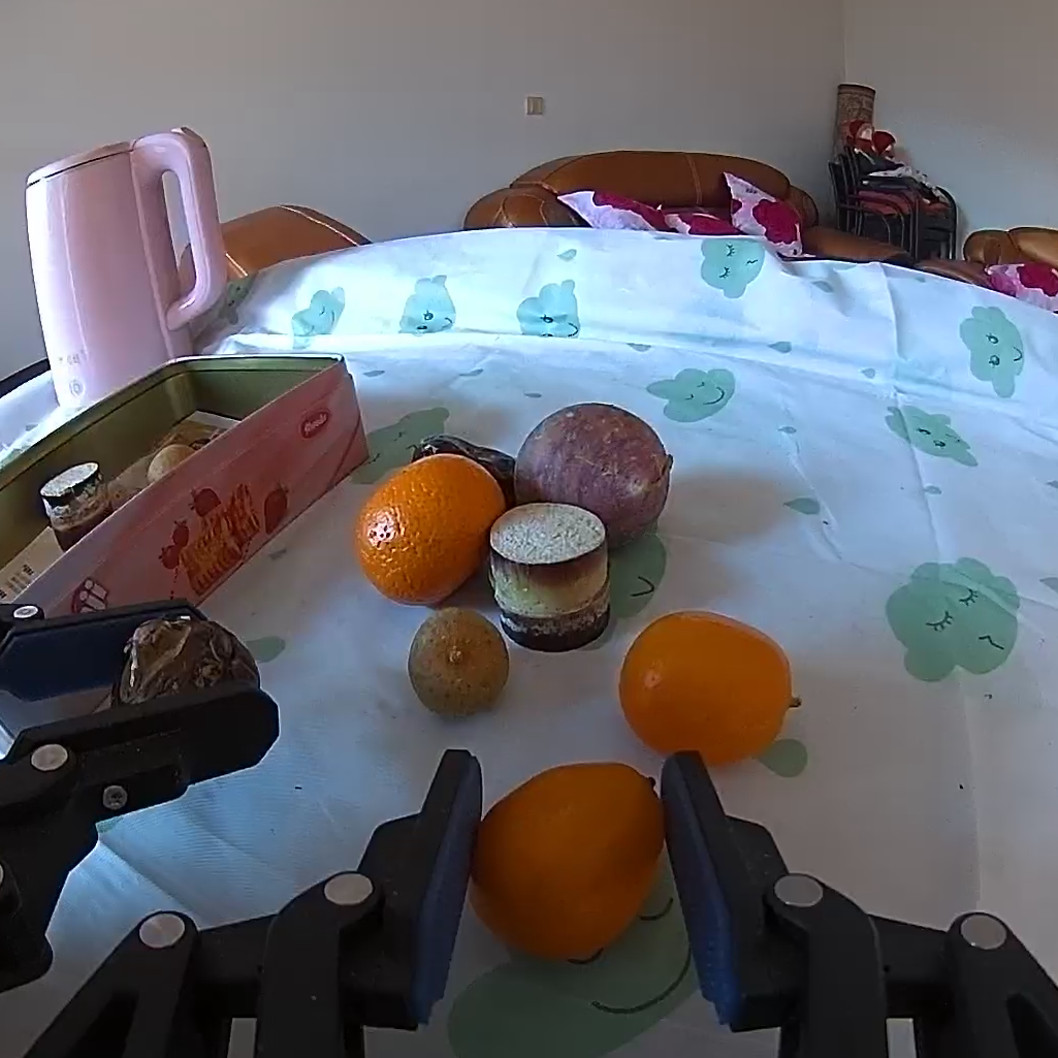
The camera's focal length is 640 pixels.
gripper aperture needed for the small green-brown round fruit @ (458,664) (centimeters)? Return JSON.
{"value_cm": 2.5}
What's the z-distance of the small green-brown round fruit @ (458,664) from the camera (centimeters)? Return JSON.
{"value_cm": 14.9}
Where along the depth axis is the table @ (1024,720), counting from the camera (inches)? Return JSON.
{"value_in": 5.7}
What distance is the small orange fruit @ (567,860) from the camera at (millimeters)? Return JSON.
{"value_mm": 99}
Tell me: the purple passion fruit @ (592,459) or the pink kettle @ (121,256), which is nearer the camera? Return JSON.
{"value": "purple passion fruit"}
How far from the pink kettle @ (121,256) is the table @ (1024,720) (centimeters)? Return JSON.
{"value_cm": 60.3}
